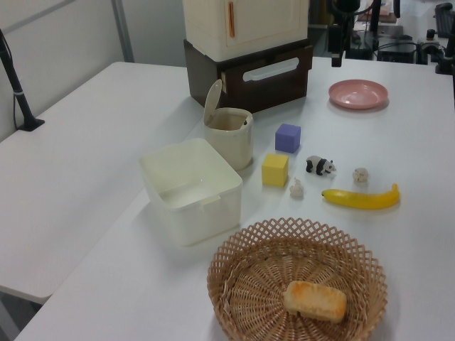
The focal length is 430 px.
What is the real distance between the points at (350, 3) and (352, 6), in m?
0.007
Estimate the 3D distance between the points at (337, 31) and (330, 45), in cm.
3.2
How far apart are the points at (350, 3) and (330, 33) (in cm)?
6.9
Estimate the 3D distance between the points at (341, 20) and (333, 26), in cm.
3.0
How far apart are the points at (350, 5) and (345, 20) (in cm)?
3.9
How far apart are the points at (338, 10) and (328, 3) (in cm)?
2.9
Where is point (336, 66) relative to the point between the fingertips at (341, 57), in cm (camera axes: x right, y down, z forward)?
-2.0, 3.0, -3.4
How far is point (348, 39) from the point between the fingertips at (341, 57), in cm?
5.0
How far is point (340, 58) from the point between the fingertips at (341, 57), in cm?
5.4
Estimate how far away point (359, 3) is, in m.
0.92
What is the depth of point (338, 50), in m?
0.94
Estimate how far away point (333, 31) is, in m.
0.92
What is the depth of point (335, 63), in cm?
97.7
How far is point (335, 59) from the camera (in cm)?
97.0
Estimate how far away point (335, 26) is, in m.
0.91
